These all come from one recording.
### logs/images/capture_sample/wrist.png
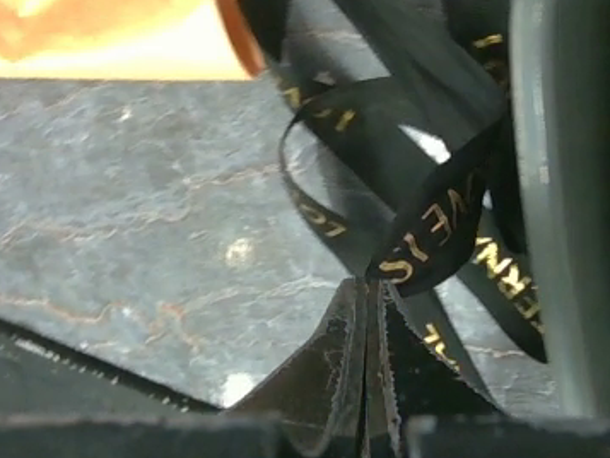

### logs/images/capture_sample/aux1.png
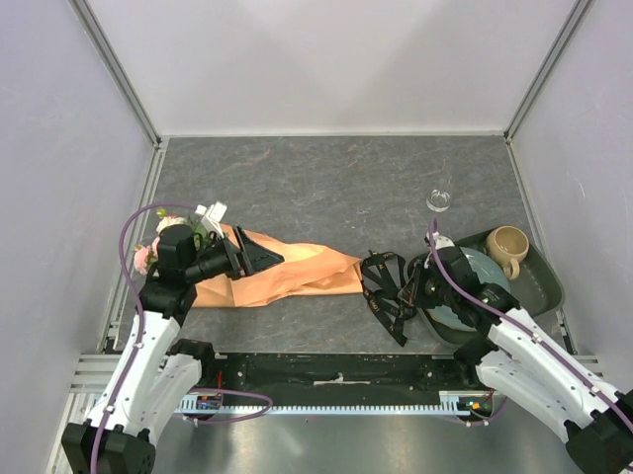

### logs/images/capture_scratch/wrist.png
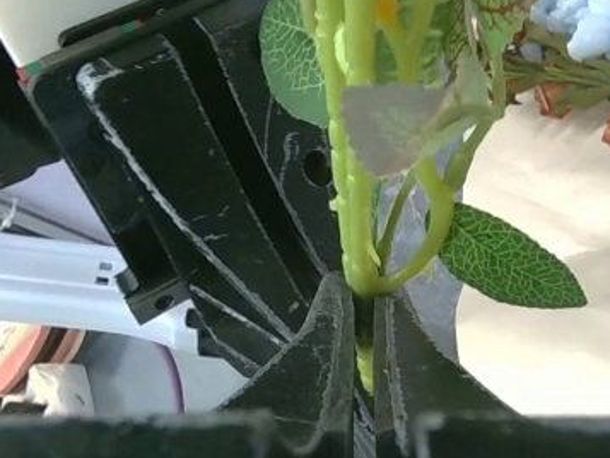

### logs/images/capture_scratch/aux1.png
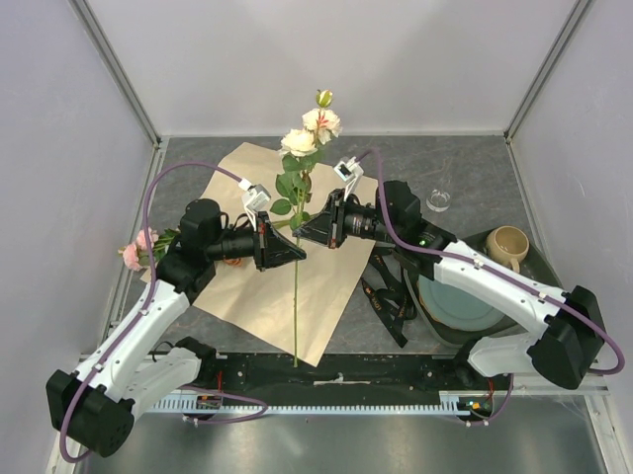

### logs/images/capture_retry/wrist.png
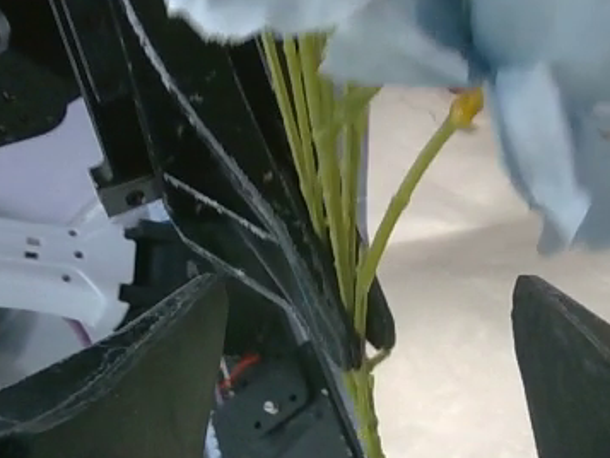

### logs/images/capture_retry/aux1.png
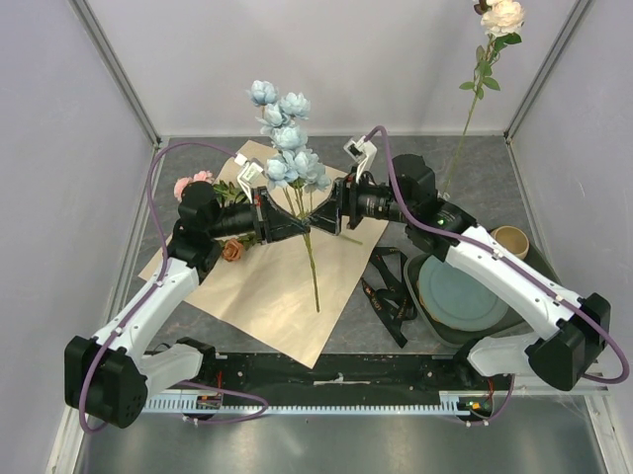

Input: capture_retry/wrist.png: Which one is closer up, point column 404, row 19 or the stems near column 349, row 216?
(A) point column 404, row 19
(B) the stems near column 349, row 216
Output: (A) point column 404, row 19
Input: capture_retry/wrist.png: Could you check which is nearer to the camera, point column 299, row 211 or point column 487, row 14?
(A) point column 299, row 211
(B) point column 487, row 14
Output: (B) point column 487, row 14
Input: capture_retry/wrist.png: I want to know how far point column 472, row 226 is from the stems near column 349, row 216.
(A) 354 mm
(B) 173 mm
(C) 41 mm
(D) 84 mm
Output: (A) 354 mm
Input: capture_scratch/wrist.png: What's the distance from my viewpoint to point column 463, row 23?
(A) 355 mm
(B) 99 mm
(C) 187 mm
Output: (B) 99 mm
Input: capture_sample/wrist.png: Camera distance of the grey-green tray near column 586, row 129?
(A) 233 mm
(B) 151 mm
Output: (B) 151 mm
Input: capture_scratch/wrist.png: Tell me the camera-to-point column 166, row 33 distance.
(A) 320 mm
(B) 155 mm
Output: (B) 155 mm
